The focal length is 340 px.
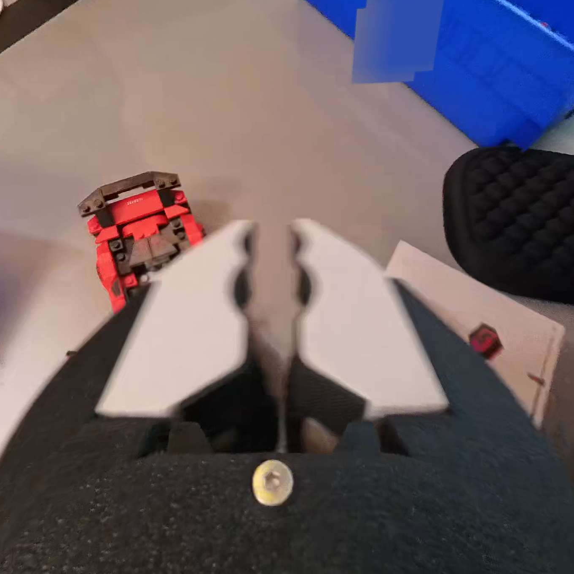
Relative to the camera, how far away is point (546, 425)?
23.5 cm

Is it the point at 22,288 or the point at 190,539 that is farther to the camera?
the point at 22,288

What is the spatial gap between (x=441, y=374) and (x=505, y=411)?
0.01 meters

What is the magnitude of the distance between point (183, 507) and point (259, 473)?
11 millimetres

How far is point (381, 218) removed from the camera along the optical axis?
0.873ft

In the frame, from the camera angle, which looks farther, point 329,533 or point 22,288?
point 22,288

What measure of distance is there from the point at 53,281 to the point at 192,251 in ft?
0.60

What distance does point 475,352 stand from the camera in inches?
3.06

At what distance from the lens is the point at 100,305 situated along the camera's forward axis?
229 millimetres

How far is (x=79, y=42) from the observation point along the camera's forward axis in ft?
0.95

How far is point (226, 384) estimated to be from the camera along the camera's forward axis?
0.234 feet

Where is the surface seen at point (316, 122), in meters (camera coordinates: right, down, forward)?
(0.026, -0.148, 0.287)

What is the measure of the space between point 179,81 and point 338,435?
12.77 inches

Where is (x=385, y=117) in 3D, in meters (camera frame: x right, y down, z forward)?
(0.089, -0.157, 0.295)

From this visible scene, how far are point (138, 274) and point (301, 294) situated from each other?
15.4cm

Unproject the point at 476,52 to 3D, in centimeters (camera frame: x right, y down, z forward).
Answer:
(13.8, -17.4, 23.5)

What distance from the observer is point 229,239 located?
0.11 m

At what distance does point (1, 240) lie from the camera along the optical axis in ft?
0.77

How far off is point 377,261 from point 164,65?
0.871ft

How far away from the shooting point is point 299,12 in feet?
1.07
